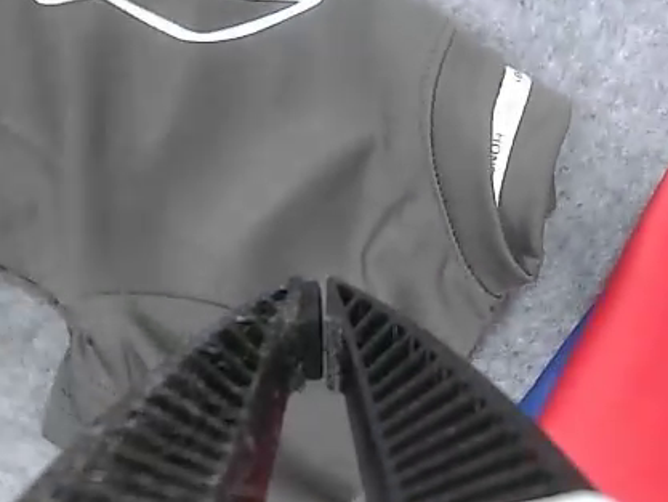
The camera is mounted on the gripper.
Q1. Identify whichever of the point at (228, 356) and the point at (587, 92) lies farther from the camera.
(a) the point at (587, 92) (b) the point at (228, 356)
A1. (a) the point at (587, 92)

